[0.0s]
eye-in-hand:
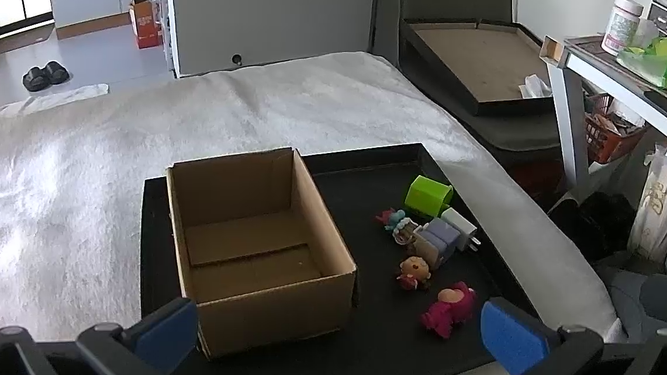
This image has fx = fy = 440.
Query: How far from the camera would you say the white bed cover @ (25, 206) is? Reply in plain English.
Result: The z-distance from the camera to the white bed cover @ (25, 206) is 529 mm.
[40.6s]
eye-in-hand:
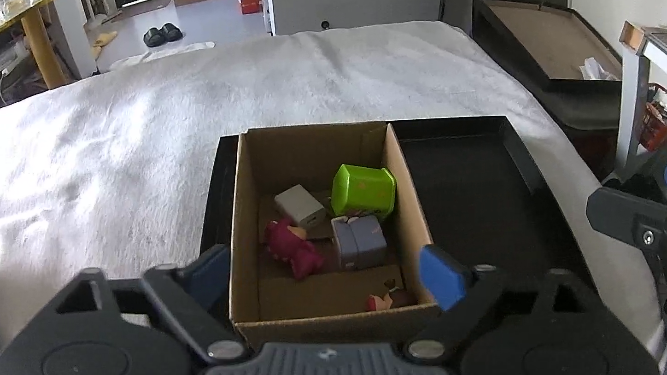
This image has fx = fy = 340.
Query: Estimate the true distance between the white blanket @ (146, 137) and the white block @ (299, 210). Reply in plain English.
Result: The distance of the white blanket @ (146, 137) from the white block @ (299, 210) is about 322 mm.
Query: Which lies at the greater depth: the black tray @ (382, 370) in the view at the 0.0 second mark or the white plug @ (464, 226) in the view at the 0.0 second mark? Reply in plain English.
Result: Comparing the white plug @ (464, 226) in the view at the 0.0 second mark and the black tray @ (382, 370) in the view at the 0.0 second mark, the more distant object is the white plug.
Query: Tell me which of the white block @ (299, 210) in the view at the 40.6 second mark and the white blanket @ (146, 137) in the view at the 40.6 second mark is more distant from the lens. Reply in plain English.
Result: Of the white block @ (299, 210) in the view at the 40.6 second mark and the white blanket @ (146, 137) in the view at the 40.6 second mark, the more remote from the camera is the white blanket.
